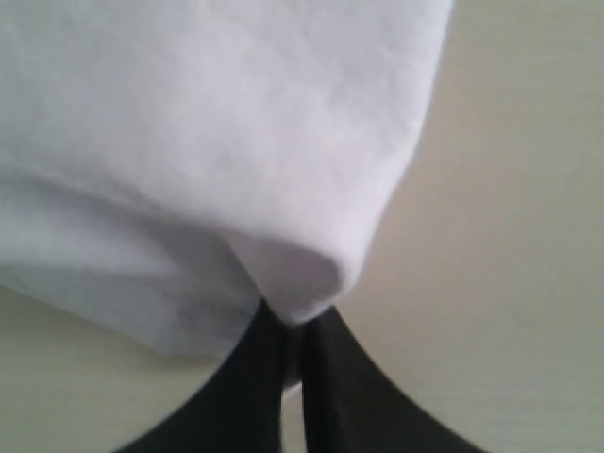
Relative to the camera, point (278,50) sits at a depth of 109 mm.
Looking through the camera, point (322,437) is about 75 mm away.
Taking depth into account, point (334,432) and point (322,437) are 12 mm apart.
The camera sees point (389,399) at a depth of 74 mm.
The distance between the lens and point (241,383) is 78 mm.
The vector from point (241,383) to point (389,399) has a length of 24 mm.
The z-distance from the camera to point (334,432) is 64 mm.
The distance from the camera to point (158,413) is 145 mm.
